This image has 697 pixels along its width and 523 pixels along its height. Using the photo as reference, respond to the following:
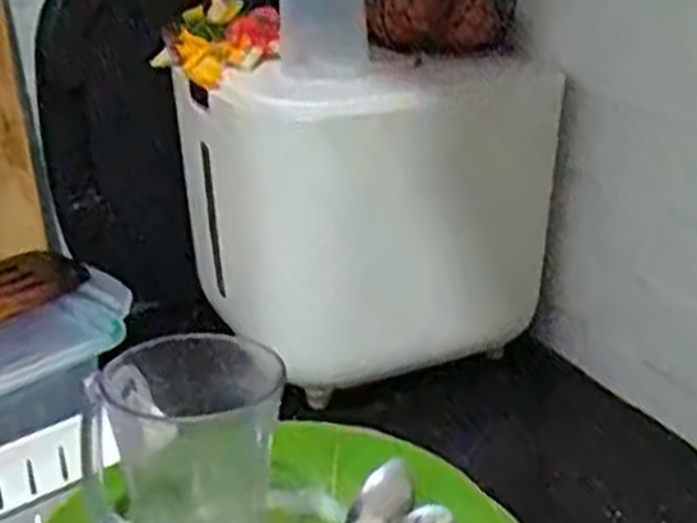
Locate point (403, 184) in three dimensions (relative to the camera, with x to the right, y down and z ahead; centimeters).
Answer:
(4.3, -6.0, 77.2)

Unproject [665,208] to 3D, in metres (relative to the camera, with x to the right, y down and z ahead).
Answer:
(0.230, -0.038, 0.714)

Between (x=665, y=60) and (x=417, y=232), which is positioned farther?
(x=417, y=232)

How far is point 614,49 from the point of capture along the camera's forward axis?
0.711 m

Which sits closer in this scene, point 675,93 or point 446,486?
point 446,486

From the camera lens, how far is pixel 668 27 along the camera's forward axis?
68.6 cm

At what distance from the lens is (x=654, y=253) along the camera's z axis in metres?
0.728

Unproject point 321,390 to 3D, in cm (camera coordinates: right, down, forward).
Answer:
(-2.1, 10.2, 78.2)

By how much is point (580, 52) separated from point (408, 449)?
1.063 ft

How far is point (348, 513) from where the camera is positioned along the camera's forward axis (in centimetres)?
57.0

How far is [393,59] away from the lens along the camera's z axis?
2.417 ft

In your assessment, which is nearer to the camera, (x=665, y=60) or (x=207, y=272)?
(x=665, y=60)

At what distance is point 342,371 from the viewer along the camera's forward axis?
0.794 metres

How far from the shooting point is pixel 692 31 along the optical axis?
67.7 centimetres

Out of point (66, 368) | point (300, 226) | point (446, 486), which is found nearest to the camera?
point (446, 486)

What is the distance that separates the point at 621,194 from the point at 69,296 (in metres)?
0.419

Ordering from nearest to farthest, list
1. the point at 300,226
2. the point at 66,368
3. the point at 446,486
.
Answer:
the point at 446,486, the point at 66,368, the point at 300,226

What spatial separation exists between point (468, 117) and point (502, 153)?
42mm

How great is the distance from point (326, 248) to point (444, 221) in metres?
0.097

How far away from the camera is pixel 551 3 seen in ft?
2.387

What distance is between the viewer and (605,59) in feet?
2.351

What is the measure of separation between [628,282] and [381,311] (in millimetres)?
194

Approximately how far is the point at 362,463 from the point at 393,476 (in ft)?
0.078
